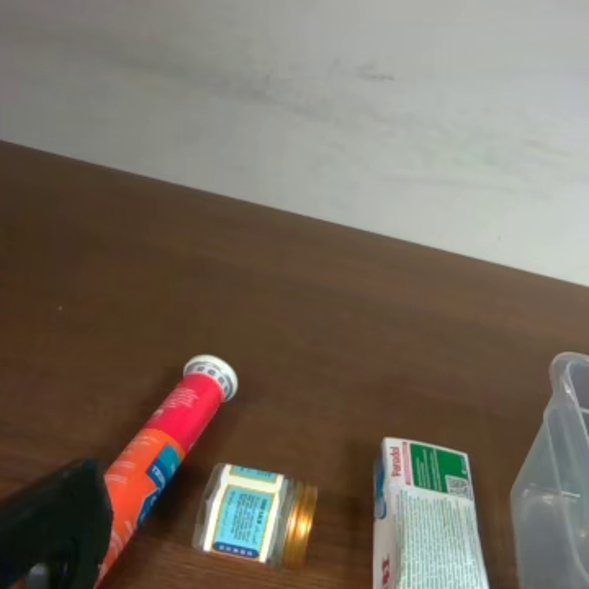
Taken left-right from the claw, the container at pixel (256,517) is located 5.1 centimetres to the left.
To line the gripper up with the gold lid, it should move 3.0 centimetres to the left and 12.4 centimetres down.
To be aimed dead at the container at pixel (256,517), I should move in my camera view down.
